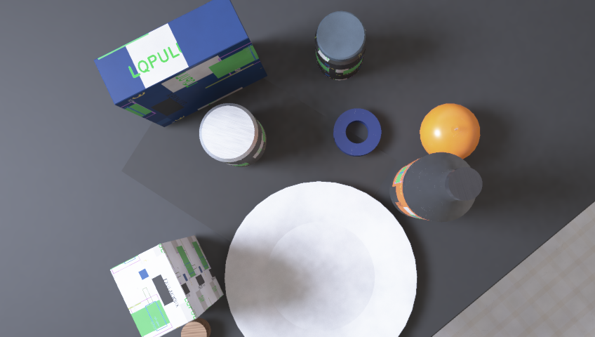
Prompt: distance camera the point at (x=195, y=299)
Tell me briefly.
Response: 70.2 centimeters or so.

Prompt: Which is closer to the camera if you compare the point at (x=543, y=62) and the box at (x=182, y=64)? Answer in a sentence.
Response: The box at (x=182, y=64) is closest.

Prompt: The point at (x=358, y=61) farther than the point at (x=133, y=41) by? Answer in a sentence.
Response: The point at (x=358, y=61) is farther by 11.2 centimeters.

Prompt: For this image, determine the depth of the point at (x=146, y=74). Tell me briefly.
Response: About 66.1 centimeters from the camera.

Prompt: The point at (x=196, y=10) further away than the point at (x=102, y=100)? Yes or no?
Response: No.

Prompt: depth of the can at (x=232, y=135)
Tell me briefly.
Response: 74.5 centimeters.

Prompt: Measure how far the can at (x=232, y=135) and the point at (x=133, y=41) are from each other. Answer in a sentence.
Response: My estimate is 16.2 centimeters.

